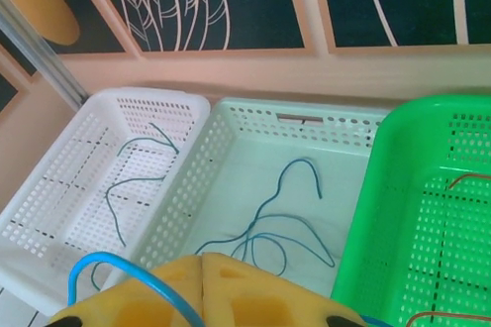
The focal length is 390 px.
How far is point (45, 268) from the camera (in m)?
0.619
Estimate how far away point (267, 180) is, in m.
0.568
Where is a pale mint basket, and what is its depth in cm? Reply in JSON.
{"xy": [247, 141], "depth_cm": 62.8}
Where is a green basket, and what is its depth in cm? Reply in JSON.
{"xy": [428, 246], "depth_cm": 42.9}
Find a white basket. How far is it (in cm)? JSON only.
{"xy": [56, 220], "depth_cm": 66.3}
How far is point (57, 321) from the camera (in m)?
0.063
